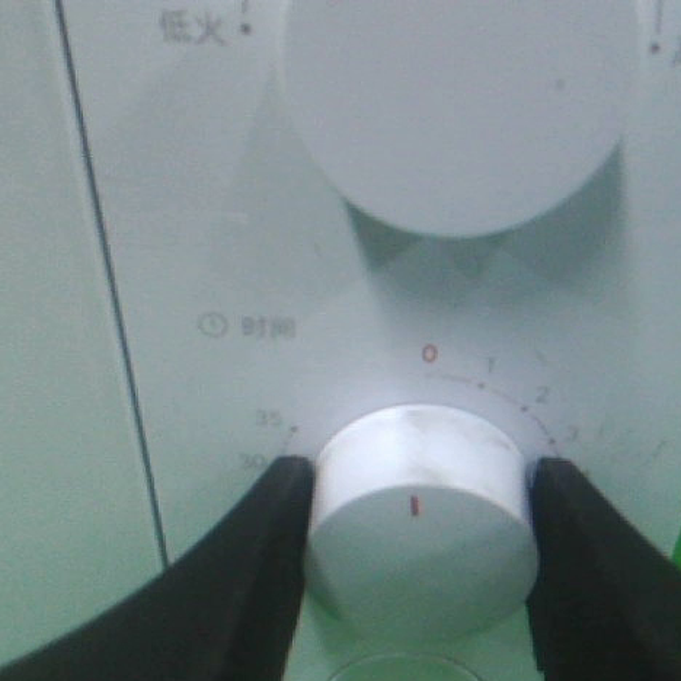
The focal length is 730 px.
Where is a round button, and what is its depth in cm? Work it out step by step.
Position in the image: (456, 117)
Edge pixels: (291, 118), (624, 118)
Size in pixels = 624 − 291 = 333 px
Actual size ≈ 3.4 cm
Distance = focal length × actual size / size in pixels = 730 × 3.4 / 333 = 7.5 cm
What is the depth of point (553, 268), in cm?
10.1
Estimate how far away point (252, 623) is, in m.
0.081
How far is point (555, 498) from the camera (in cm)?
10.5
